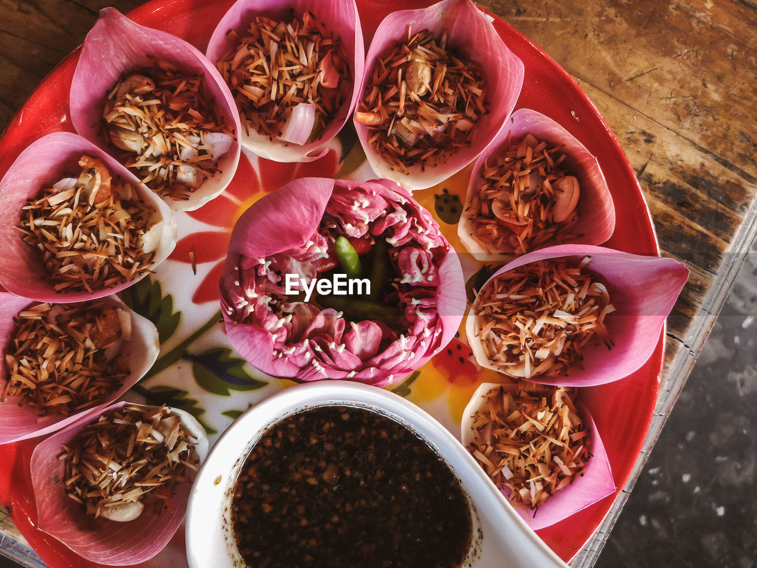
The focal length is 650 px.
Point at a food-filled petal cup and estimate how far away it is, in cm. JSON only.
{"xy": [623, 325], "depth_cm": 25.0}
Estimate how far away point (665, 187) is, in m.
0.287
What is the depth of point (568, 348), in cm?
25.6
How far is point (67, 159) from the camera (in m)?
0.244
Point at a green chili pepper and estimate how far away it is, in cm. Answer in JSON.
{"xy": [362, 310], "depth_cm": 24.9}
